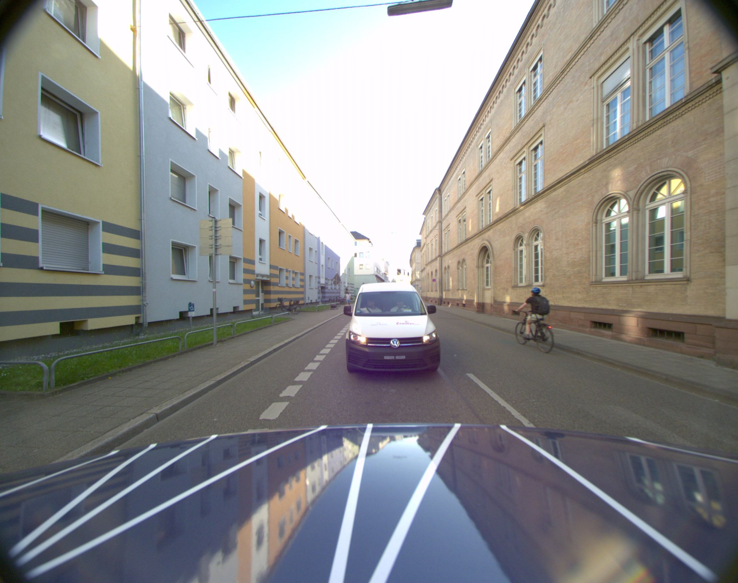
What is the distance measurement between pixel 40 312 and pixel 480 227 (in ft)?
69.3

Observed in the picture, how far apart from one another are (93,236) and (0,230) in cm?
172

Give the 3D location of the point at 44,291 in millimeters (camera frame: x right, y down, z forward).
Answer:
(-6969, -56, 5535)

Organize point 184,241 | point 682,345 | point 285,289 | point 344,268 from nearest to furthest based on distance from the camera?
point 682,345
point 184,241
point 285,289
point 344,268

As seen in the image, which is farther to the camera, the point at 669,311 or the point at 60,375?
the point at 669,311

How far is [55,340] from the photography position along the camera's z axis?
5743 millimetres

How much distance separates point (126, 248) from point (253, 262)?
23.7 feet

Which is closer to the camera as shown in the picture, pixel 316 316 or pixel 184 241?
pixel 184 241

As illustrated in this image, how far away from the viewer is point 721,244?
540 cm

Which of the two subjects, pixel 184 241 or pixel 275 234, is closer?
pixel 184 241

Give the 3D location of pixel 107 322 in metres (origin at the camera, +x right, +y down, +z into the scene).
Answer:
(-6.93, 0.74, 6.83)

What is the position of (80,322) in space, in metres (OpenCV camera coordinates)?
(-6.94, 0.66, 6.21)

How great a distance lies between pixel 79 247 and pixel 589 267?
15011 millimetres

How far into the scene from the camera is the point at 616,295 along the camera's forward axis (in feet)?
25.7

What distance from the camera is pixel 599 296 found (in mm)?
8506

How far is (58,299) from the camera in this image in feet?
18.9

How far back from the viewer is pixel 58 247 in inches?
237

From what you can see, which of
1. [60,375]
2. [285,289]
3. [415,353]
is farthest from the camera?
[285,289]

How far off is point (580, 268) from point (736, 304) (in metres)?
4.59

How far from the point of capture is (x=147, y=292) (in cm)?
812

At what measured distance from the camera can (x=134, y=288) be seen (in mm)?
7641

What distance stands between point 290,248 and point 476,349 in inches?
672

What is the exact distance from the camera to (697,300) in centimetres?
584
